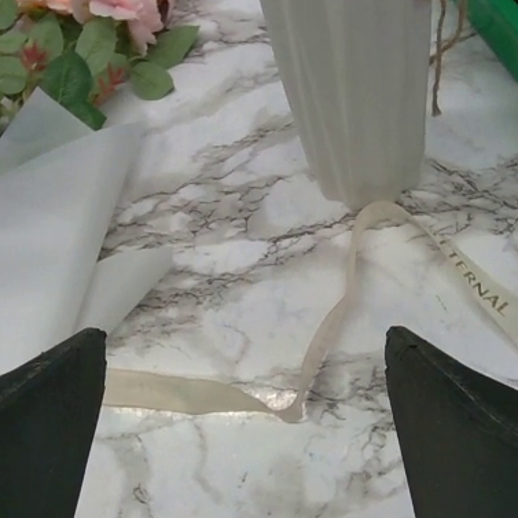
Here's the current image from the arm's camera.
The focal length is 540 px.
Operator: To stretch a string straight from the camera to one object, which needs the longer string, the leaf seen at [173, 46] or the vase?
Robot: the leaf
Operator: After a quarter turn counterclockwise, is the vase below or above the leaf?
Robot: above
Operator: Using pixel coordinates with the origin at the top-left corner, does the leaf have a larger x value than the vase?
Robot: no
